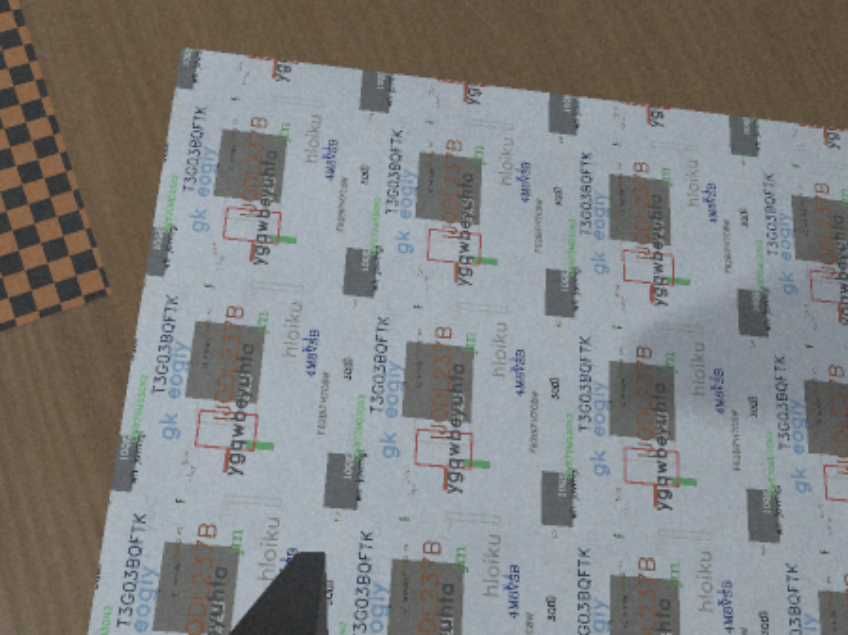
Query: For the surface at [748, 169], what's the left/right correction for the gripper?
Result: 107 mm to the right to line up with the surface at [748, 169].
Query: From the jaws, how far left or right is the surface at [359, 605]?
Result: For the surface at [359, 605]: 40 mm to the left.
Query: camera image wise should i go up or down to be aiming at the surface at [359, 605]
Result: Down, in its own frame.
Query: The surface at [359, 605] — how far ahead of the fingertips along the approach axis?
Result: Around 83 mm forward.
